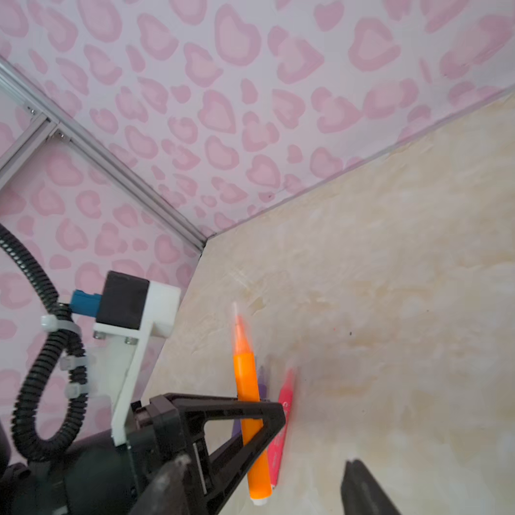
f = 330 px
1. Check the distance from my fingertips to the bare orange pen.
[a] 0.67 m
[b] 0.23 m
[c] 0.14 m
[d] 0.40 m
c
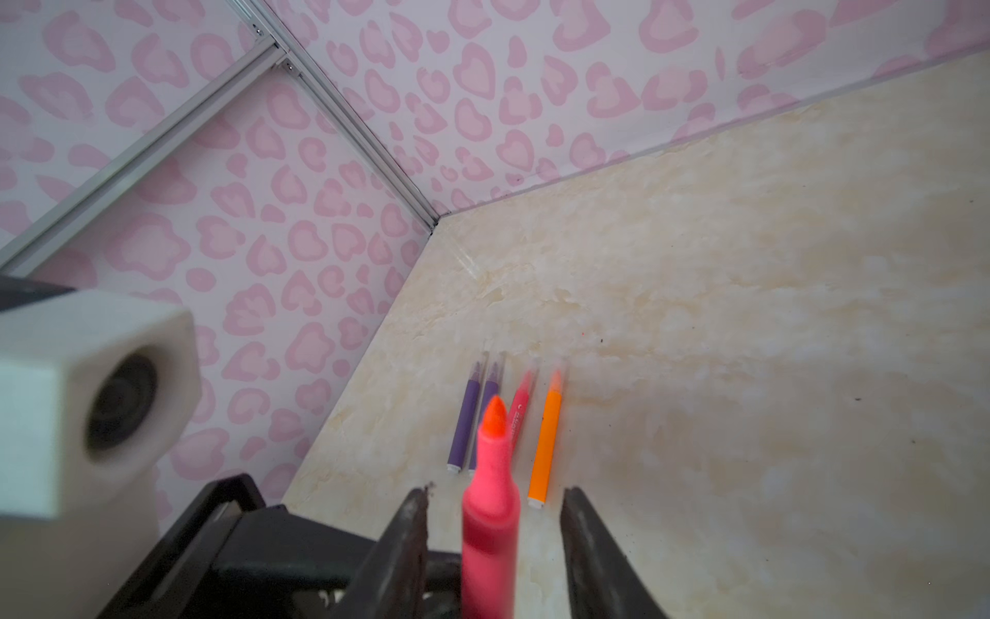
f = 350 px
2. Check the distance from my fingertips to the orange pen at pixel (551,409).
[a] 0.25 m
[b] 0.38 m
a
